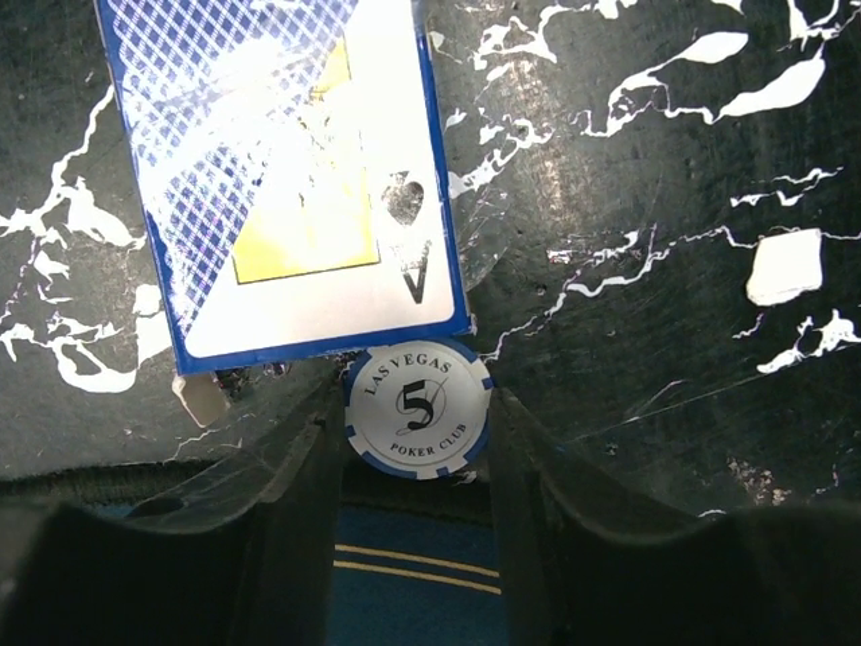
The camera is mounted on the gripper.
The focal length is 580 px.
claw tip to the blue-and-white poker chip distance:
1.0 centimeters.
